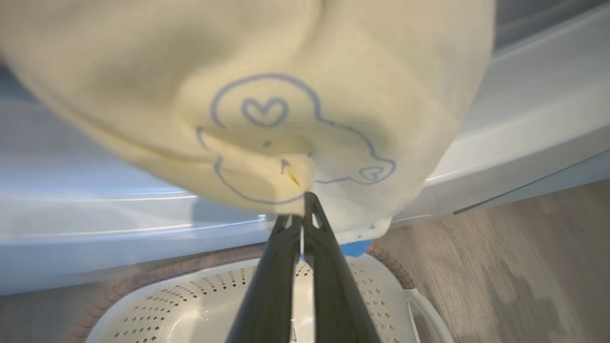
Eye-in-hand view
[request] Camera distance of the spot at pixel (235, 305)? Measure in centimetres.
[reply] 29.7 cm
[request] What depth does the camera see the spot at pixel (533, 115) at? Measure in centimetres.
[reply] 11.1 cm
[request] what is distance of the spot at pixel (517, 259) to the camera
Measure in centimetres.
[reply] 44.0 cm
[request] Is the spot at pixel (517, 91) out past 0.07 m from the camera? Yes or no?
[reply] Yes
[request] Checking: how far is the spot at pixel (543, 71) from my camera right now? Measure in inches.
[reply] 3.6 in
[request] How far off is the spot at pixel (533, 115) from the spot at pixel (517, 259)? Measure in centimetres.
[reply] 49.5 cm
